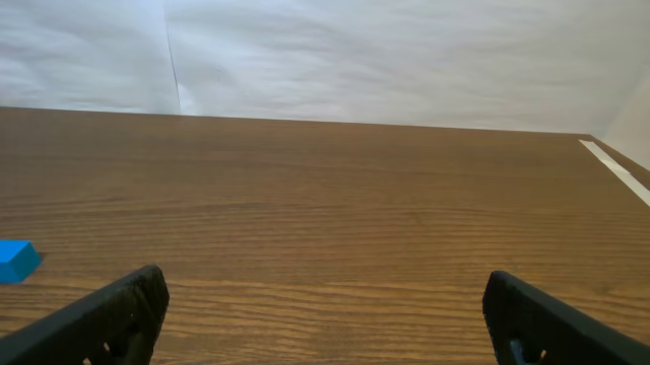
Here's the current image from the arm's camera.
(1) How far off are the gripper fingertips from the blue cube? Report lengths in millimeters. Number only.
Solution: 321
